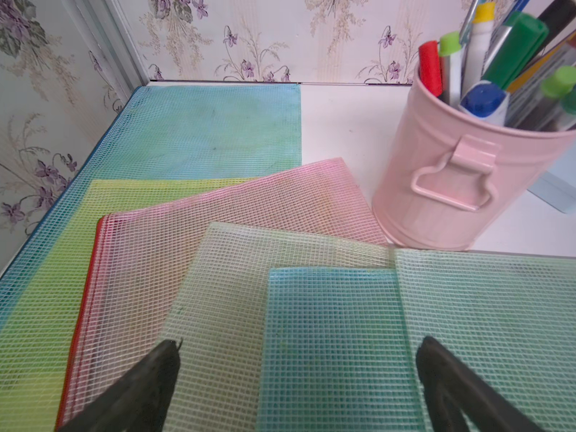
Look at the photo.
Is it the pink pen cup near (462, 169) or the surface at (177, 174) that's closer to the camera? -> The pink pen cup near (462, 169).
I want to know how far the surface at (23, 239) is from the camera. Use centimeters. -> About 23.7 cm.
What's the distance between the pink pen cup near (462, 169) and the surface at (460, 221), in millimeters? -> About 40 mm.
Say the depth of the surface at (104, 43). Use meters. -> About 0.351 m.
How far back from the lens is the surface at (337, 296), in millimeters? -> About 160 mm.
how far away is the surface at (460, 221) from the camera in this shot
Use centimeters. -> About 15.0 cm.
